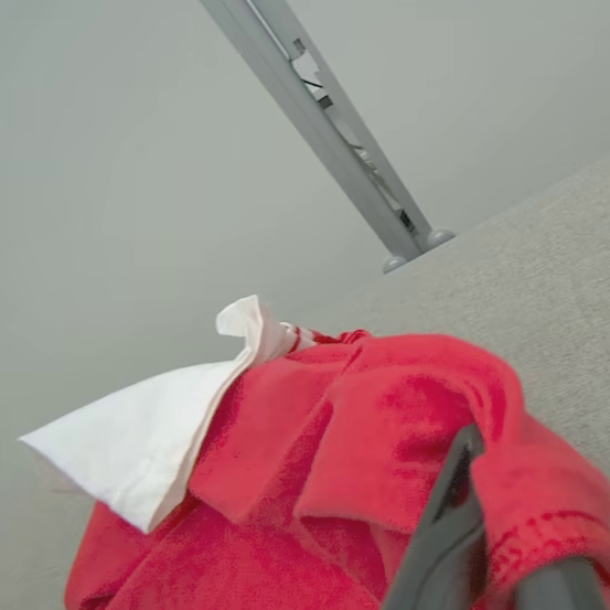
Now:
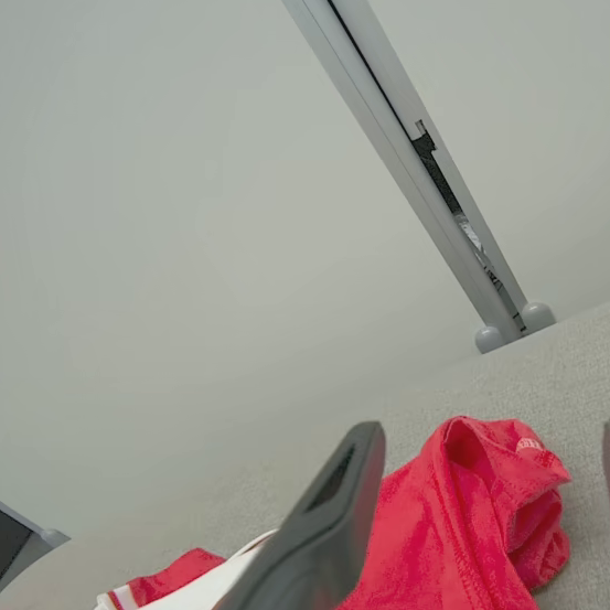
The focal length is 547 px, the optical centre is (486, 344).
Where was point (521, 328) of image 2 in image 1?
[422, 251]
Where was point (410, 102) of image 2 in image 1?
[287, 22]
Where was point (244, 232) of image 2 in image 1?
[125, 172]
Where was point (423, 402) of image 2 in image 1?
[322, 322]
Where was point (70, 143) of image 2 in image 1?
out of view
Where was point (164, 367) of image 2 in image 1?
[61, 324]
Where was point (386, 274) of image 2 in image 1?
[284, 208]
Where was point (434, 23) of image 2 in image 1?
out of view
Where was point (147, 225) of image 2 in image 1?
[17, 171]
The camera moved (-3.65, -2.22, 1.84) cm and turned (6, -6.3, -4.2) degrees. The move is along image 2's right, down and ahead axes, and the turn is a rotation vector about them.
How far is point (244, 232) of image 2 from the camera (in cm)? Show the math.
In image 1: (125, 172)
Lens distortion: too large to triangulate
Depth by eye ≈ 66.6 cm
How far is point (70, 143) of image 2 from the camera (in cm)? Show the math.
In image 1: out of view, so can't triangulate
Depth by eye ≈ 60.3 cm
